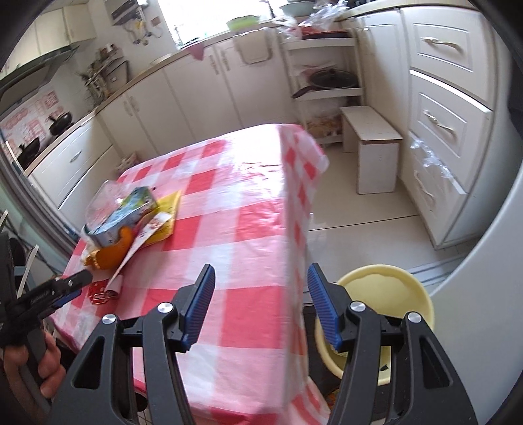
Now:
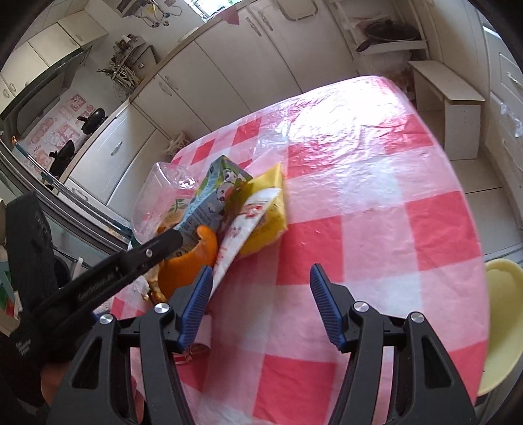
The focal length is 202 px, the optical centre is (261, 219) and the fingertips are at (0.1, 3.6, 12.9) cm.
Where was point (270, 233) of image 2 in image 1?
[162, 234]
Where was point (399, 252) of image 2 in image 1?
[225, 233]
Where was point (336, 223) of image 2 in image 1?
[198, 218]
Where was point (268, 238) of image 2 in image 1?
[161, 237]
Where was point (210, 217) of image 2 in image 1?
[130, 224]
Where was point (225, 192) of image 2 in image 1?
[143, 211]
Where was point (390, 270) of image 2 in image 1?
[216, 241]
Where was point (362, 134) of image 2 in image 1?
[237, 168]
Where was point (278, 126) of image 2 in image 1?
[192, 160]
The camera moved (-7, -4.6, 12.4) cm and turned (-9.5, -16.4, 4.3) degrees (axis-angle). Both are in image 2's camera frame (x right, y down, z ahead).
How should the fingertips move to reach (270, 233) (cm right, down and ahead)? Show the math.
In image 1: (162, 234)
Lens distortion: too large to triangulate
Estimated depth ~ 16.5 cm
Right of the camera = (x - centre x) * depth / focal length = (270 - 261) * 16.5 / 202 = 0.7 cm
Down from the camera = (y - centre y) * depth / focal length = (233 - 219) * 16.5 / 202 = 1.1 cm
From the fingertips = (right, down, depth) - fingertips = (0.7, 1.1, 16.5) - (0.1, 3.6, 12.9) = (0.6, -2.5, 3.6) cm
Would closing now pinch that exact spot? no
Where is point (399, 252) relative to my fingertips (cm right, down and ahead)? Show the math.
In image 1: (225, 233)
Lens distortion: too large to triangulate
Estimated depth ~ 11.4 cm
Right of the camera ~ 9.5 cm
Down from the camera ~ 2.3 cm
From the fingertips = (right, down, depth) - fingertips = (9.5, 2.3, 11.4) - (0.1, 3.6, 12.9) = (9.4, -1.3, -1.5) cm
Would closing now pinch that exact spot? no
